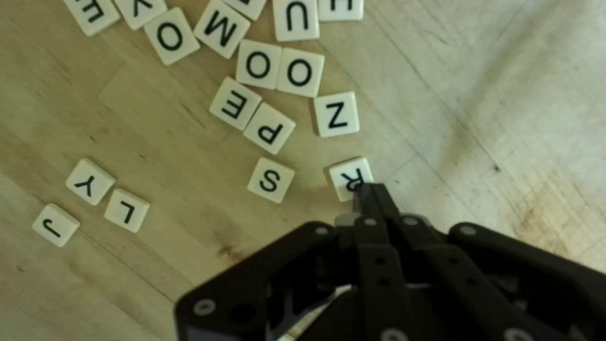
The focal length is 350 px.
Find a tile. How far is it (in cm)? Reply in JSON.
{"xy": [89, 183], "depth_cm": 17.7}
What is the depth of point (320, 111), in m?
0.159
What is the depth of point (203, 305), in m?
0.086
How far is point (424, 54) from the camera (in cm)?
15.3
